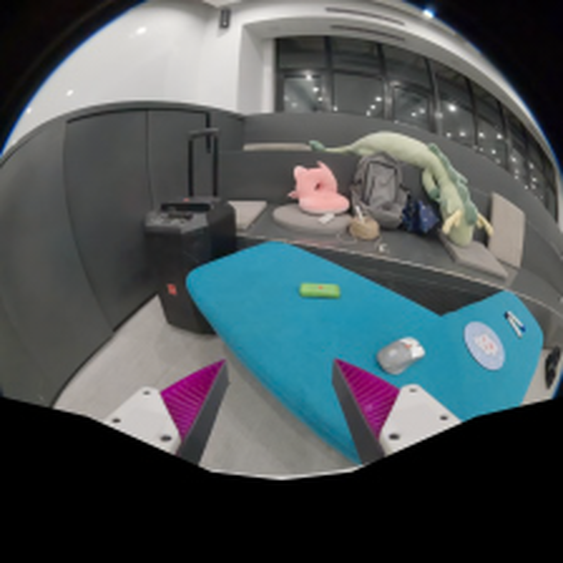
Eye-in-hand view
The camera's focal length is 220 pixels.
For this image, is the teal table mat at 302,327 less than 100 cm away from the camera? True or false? true
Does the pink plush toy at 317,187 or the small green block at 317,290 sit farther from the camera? pink plush toy
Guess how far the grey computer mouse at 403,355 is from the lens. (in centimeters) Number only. 38.5
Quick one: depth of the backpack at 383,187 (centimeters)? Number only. 105.3
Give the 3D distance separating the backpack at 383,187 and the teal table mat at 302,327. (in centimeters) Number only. 98.0
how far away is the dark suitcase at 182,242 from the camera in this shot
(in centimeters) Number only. 70.5
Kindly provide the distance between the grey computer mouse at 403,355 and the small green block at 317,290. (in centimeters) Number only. 29.6
